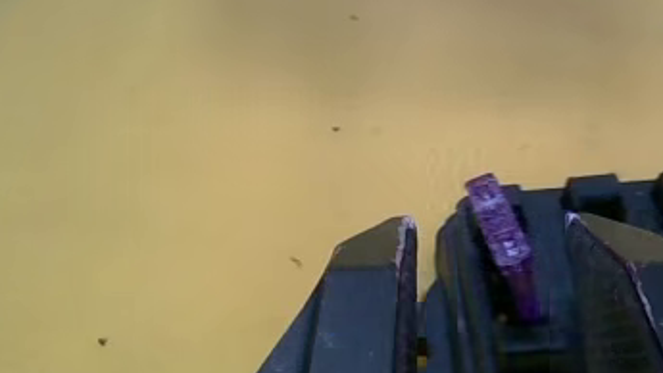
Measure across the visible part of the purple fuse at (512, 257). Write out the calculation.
Physical span: about 2.4 cm
Endpoints: (477, 176), (539, 317)
Apparent span = sqrt((539 - 477)^2 + (317 - 176)^2) = 154 px
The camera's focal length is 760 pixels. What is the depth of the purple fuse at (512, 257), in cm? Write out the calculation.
Depth = focal length * physical span / apparent span = 760 * 2.4 / 154 = 11.8 cm
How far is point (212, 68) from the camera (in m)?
0.180
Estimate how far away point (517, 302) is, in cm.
11.2
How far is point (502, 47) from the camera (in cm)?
18.8
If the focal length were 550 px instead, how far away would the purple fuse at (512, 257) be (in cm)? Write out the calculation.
Depth = focal length * physical span / apparent span = 550 * 2.4 / 154 = 8.6 cm
